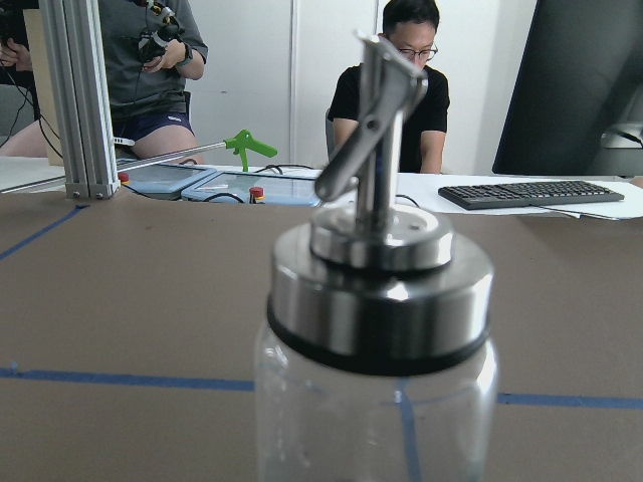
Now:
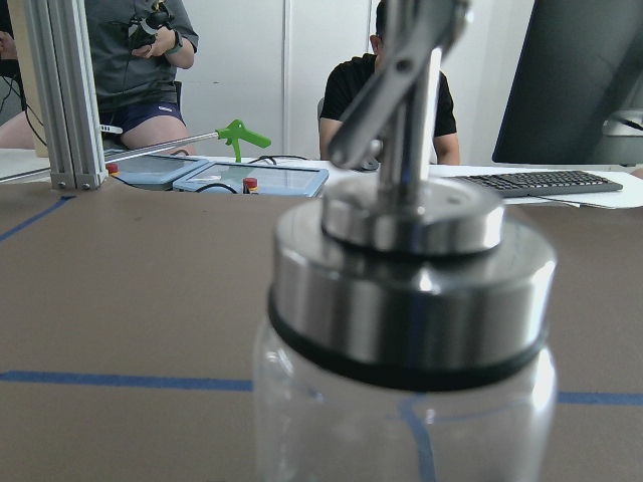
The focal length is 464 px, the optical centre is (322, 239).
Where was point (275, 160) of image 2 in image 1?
[282, 169]
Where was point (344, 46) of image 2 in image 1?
[351, 55]
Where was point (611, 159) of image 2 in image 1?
[610, 170]
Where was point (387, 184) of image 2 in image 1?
[362, 213]
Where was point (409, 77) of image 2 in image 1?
[377, 134]
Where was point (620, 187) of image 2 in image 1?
[621, 197]
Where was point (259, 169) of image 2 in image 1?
[266, 178]
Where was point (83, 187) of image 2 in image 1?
[97, 196]
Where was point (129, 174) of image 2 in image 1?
[139, 183]
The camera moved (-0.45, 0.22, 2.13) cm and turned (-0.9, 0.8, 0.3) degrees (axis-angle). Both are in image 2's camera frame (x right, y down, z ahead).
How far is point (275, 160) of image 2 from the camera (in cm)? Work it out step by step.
In image 1: (282, 169)
Lens distortion: small
With the camera's turn undone = (282, 169) rotated by (0.9, -0.8, -0.3) degrees = (275, 162)
Disparity in y = 162 − 160 = 2 px, too small to triangulate
Depth ≈ 125.7 cm
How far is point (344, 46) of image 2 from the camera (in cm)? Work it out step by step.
In image 1: (351, 55)
Lens distortion: small
With the camera's turn undone = (351, 55) rotated by (0.9, -0.8, -0.3) degrees = (344, 47)
Disparity in y = 47 − 46 = 1 px, too small to triangulate
Depth ≈ 235.9 cm
